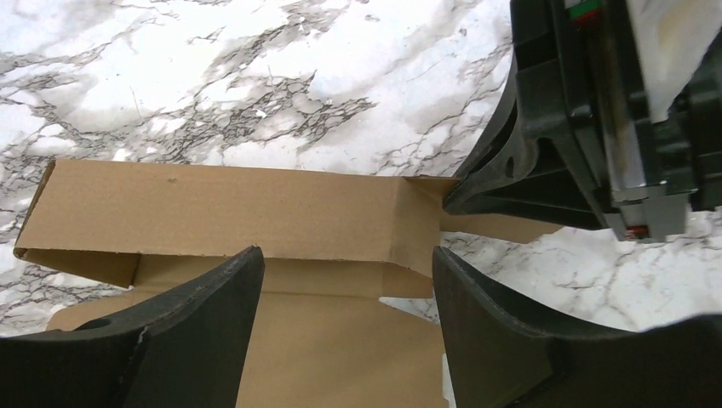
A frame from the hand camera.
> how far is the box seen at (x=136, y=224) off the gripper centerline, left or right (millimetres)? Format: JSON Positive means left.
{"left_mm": 99}
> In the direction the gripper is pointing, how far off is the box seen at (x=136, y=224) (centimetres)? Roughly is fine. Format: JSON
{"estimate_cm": 2}
